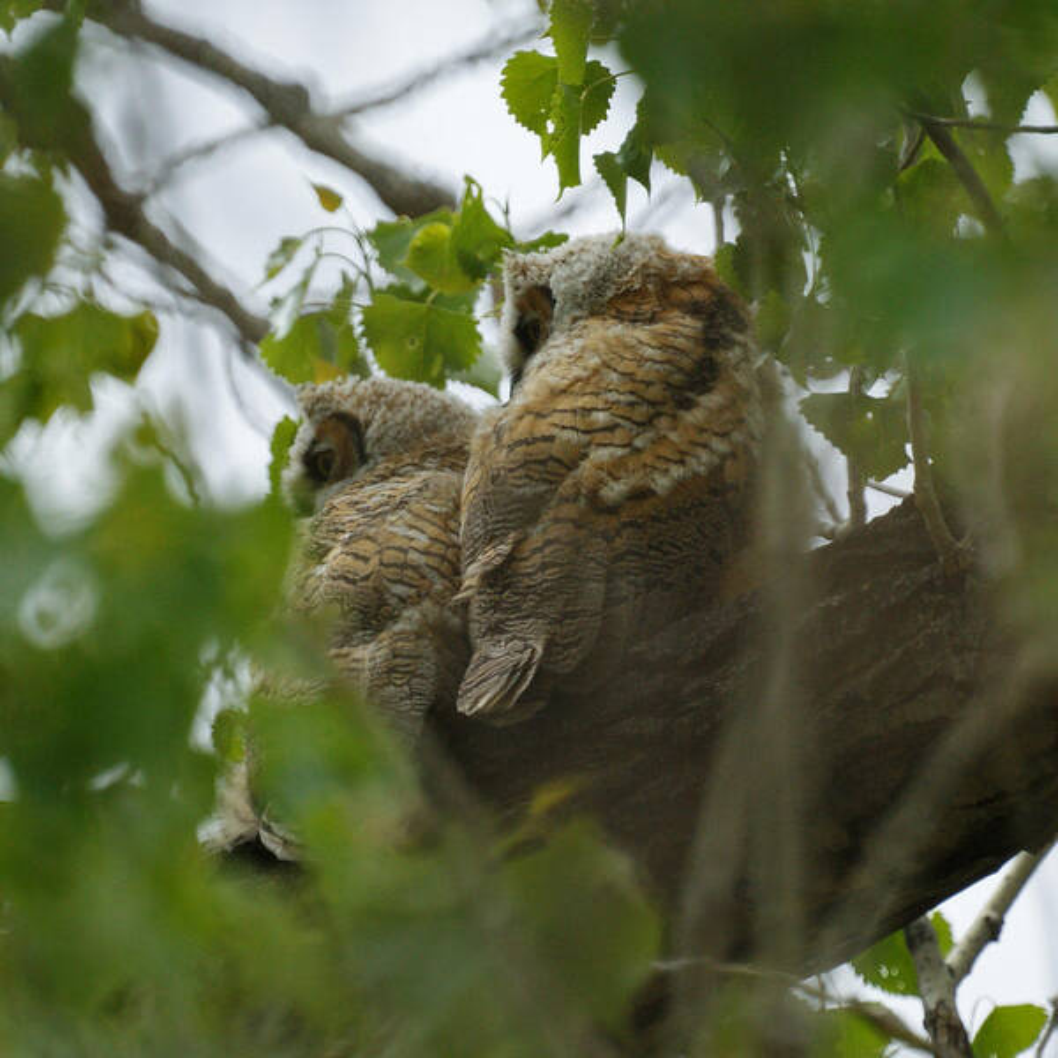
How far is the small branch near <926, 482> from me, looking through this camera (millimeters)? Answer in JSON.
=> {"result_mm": 1363}
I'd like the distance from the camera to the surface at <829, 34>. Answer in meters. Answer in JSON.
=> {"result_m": 0.815}
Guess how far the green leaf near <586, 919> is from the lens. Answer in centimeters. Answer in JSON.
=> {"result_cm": 98.8}
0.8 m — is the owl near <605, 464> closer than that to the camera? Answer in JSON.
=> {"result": false}
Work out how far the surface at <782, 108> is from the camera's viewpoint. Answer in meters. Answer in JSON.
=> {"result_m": 0.820}
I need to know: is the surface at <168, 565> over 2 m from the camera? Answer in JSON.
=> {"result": false}
